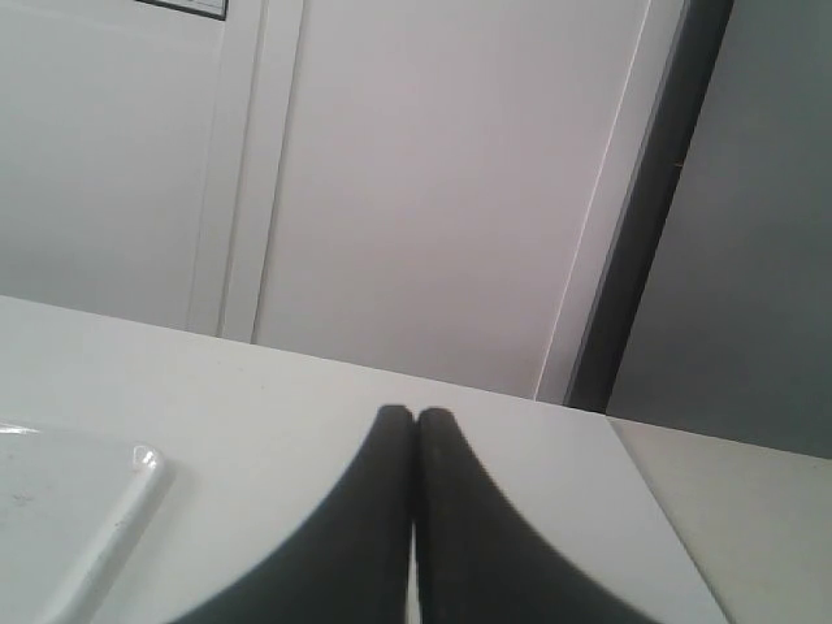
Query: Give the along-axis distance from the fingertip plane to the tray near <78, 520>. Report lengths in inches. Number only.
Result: 9.6
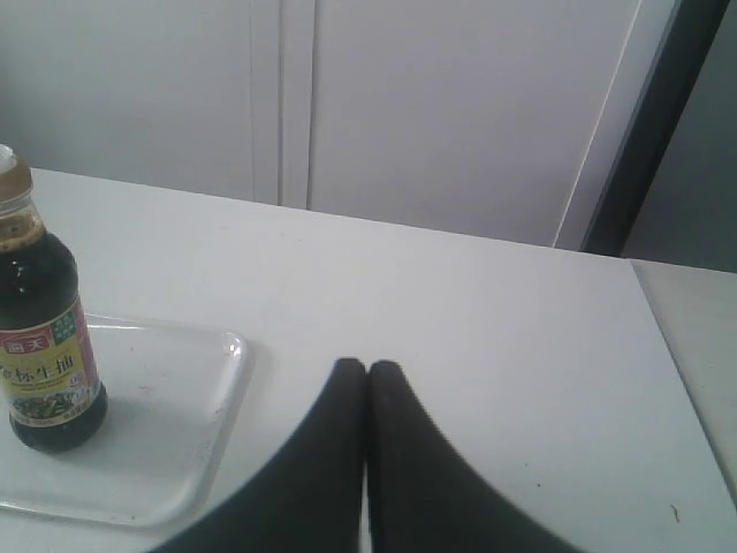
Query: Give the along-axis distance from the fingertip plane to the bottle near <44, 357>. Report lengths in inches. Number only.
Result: 9.2
